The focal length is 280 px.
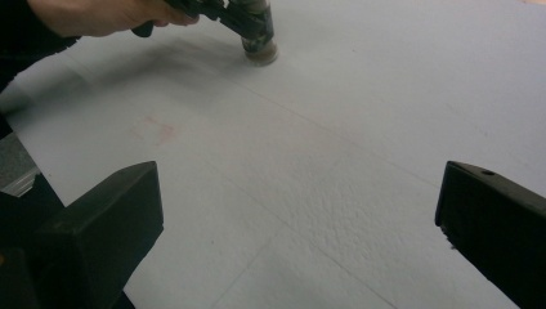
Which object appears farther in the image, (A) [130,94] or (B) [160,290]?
(A) [130,94]

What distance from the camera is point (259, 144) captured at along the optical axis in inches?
10.09

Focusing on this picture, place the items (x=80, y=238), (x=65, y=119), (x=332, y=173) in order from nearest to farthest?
1. (x=80, y=238)
2. (x=332, y=173)
3. (x=65, y=119)

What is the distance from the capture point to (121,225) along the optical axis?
69 millimetres

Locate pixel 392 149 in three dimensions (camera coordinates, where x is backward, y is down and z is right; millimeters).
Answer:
(-235, -3, 101)

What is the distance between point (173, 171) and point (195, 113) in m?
0.07

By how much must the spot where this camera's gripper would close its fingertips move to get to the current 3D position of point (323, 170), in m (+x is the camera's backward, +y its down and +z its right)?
(-0.119, 0.007, 0.034)

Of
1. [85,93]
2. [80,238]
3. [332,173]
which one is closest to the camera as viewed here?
[80,238]

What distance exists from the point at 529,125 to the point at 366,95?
134 millimetres

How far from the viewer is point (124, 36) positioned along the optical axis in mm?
405

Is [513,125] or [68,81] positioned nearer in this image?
[513,125]

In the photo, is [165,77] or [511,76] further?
[165,77]

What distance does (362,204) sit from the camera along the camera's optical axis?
21.0cm

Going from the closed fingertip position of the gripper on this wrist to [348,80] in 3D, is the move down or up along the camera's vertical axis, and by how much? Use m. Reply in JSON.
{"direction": "up", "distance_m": 0.084}

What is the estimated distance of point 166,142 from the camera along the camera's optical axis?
273 mm

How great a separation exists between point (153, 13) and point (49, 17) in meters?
0.10

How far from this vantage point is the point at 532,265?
0.06 meters

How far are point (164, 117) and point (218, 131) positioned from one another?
2.65 inches

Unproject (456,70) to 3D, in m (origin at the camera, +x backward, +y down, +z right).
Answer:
(-0.281, -0.085, 0.186)

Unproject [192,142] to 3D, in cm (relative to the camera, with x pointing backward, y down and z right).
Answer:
(-26.9, -1.1, -7.7)

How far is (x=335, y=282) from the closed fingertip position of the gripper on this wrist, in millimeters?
108

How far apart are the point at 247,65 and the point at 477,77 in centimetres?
23.8

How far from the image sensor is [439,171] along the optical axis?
0.22 metres

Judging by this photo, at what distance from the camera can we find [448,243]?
0.19 m

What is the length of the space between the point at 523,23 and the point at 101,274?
0.44m

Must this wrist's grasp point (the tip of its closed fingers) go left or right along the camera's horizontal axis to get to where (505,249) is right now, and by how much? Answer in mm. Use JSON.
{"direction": "right", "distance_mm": 50}

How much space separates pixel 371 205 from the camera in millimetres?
209
